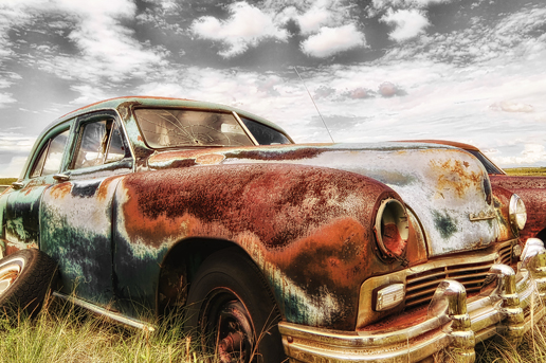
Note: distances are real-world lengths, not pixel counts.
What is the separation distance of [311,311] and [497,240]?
4.07 feet

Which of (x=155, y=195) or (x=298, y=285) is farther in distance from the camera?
(x=155, y=195)

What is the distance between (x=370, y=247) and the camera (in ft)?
4.95

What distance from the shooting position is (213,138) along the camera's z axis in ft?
10.2

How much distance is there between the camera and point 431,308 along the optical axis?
62.9 inches

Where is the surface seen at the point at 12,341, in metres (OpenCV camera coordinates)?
(-1.42, 0.88, 2.59)

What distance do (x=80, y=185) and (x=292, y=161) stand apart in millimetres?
1555

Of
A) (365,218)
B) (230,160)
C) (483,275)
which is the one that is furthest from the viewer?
(230,160)

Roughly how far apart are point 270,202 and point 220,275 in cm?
42

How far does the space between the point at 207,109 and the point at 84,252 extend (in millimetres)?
1268

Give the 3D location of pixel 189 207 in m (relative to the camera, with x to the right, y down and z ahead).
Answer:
(-0.38, 0.12, 2.05)

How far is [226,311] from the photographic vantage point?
193cm

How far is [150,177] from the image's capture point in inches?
96.2

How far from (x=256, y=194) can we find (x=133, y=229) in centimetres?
90

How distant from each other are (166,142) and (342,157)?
129cm

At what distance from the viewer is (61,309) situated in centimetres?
303

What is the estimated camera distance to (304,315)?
1.56m

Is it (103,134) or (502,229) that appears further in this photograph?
(103,134)

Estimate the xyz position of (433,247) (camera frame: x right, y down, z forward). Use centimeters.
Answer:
(70, 29, 179)

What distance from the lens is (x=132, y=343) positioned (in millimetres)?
2398

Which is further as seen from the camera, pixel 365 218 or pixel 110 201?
pixel 110 201

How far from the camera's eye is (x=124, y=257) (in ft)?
8.02

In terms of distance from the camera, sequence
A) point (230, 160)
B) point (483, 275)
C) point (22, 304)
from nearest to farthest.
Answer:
point (483, 275), point (230, 160), point (22, 304)
